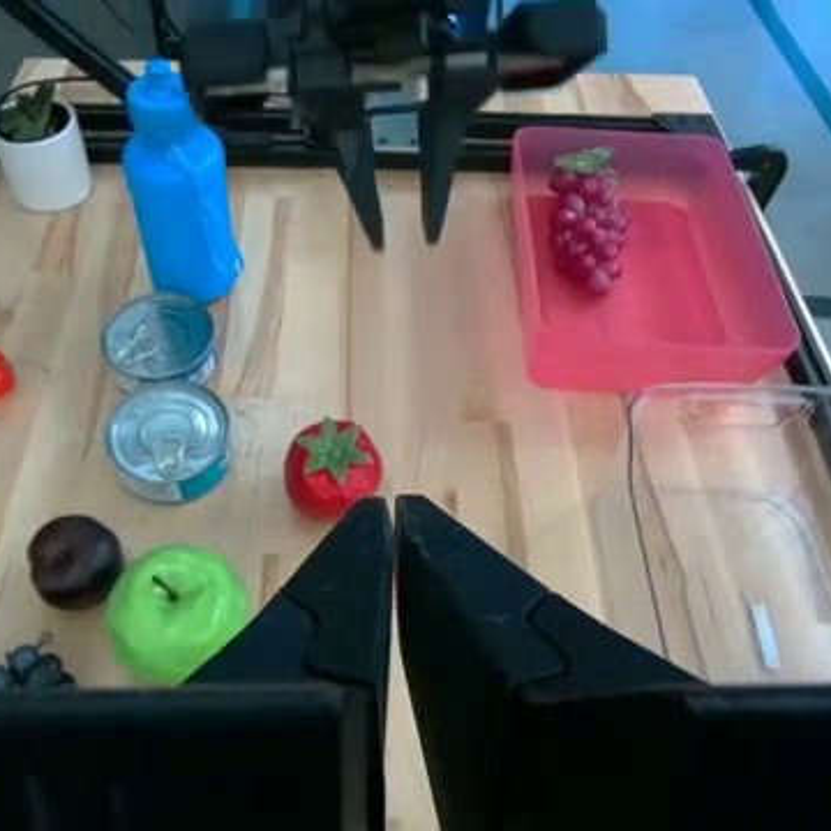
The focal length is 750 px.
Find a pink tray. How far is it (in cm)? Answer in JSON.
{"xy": [693, 319], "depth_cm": 62.4}
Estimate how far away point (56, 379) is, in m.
0.580
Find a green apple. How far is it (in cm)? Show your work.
Pixel: (181, 601)
Edge pixels: (118, 656), (225, 564)
Span in pixels = √((225 - 118)² + (656 - 564)²) = 141 px
Real span ≈ 7.4 cm
Distance from the camera = focal length × real span / span in pixels = 750 × 7.4 / 141 = 39.4 cm
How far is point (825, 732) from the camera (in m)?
0.035
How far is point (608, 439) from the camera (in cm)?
55.4
